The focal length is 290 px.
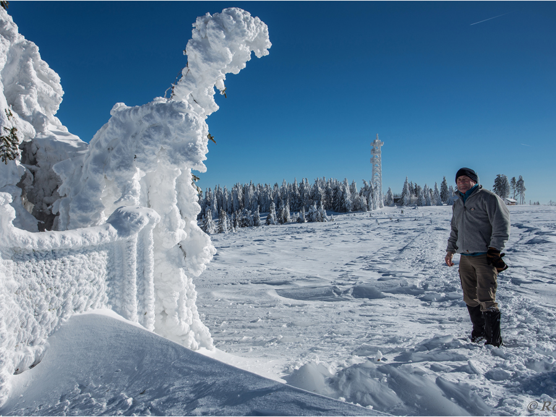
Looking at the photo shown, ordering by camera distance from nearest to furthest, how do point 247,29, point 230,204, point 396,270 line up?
point 247,29 → point 396,270 → point 230,204

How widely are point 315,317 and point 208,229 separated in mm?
32611

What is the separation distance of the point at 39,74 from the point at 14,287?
3235mm

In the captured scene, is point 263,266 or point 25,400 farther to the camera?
point 263,266

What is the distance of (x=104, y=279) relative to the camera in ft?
8.98

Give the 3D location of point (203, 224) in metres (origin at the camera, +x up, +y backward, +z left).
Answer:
(-2.11, -37.14, 9.73)

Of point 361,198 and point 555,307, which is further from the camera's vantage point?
point 361,198

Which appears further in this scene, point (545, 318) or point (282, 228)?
point (282, 228)

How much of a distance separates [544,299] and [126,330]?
5.64 m

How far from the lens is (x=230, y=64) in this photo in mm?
3817

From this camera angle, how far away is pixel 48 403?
5.94ft

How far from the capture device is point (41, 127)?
364cm

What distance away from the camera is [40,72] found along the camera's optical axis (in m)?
3.80

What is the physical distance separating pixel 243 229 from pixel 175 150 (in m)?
33.0

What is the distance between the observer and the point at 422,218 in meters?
26.0

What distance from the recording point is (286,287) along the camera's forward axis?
6.39 metres

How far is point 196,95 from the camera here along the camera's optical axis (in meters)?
3.77

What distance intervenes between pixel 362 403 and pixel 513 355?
5.73ft

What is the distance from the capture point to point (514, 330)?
337 cm

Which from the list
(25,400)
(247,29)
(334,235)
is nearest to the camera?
(25,400)

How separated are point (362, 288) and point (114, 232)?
482cm

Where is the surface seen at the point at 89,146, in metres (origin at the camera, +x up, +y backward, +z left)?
(0.73, -3.35, 2.22)

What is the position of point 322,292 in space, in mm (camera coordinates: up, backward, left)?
(-1706, -5857, -894)
